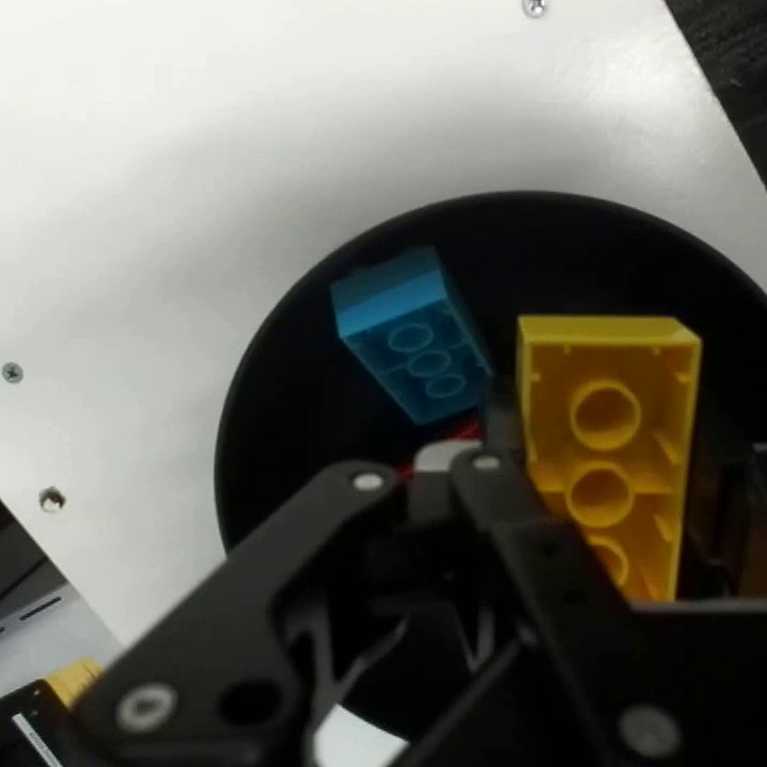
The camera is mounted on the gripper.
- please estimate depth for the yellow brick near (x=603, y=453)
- about 157mm
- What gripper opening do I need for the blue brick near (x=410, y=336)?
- about 33mm
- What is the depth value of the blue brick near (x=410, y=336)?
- about 225mm
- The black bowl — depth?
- about 214mm
